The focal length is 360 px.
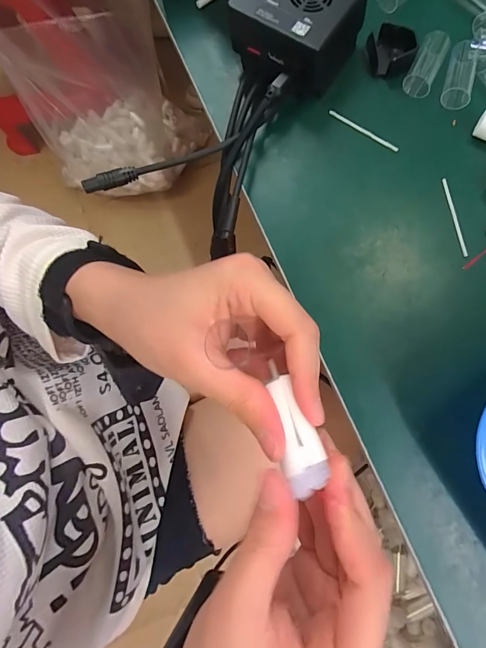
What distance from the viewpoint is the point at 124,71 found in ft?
2.862

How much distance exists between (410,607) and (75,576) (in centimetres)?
48.7

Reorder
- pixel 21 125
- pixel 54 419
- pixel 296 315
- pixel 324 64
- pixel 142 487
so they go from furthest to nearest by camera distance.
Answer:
1. pixel 21 125
2. pixel 142 487
3. pixel 54 419
4. pixel 324 64
5. pixel 296 315

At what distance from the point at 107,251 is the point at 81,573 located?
0.777ft

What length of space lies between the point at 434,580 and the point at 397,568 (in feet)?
1.352

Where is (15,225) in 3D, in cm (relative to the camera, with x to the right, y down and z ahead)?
(-13.6, -6.8, 24.9)

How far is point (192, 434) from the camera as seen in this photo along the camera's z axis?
398 millimetres

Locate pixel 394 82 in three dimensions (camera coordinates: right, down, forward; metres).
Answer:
(0.123, -0.195, 0.237)

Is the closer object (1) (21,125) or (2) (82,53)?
(2) (82,53)

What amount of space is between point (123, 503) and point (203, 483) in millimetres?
67

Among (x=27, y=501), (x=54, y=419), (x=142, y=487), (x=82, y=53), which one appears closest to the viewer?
(x=27, y=501)

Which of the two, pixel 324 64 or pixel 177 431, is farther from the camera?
pixel 177 431

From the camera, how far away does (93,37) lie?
78.4 cm

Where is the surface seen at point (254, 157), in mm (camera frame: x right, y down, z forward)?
(13, -131, 259)

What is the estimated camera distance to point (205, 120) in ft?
3.254

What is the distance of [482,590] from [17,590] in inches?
9.92

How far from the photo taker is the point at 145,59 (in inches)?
32.98

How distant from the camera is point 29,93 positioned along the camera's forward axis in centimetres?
77.1

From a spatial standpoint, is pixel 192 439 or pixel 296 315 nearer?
pixel 296 315

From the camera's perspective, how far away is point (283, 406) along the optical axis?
16.9 centimetres

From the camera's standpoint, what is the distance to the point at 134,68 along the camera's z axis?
2.847 feet

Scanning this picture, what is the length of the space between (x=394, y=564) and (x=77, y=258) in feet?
1.916

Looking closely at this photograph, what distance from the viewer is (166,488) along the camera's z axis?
0.381m
